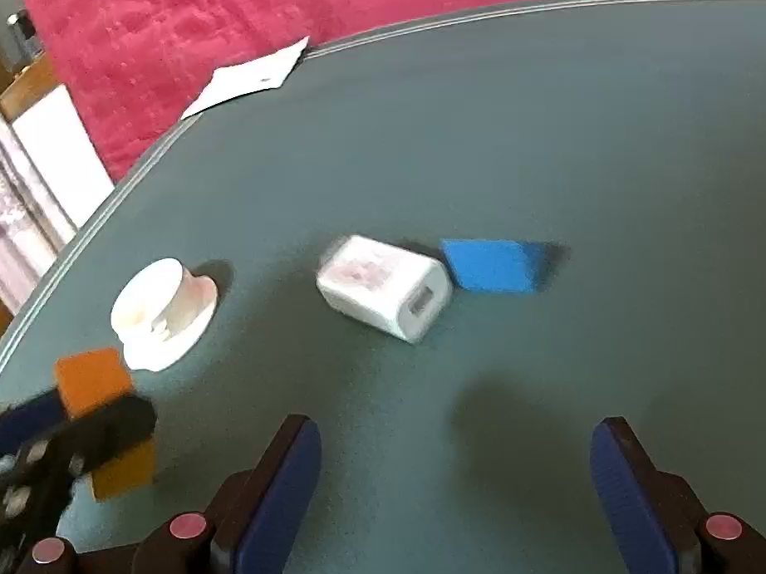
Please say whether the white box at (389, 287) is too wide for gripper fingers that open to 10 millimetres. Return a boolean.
true
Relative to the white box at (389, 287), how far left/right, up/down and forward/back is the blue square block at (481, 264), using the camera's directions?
right: 33 millimetres, up: 8 millimetres, forward: 3 millimetres
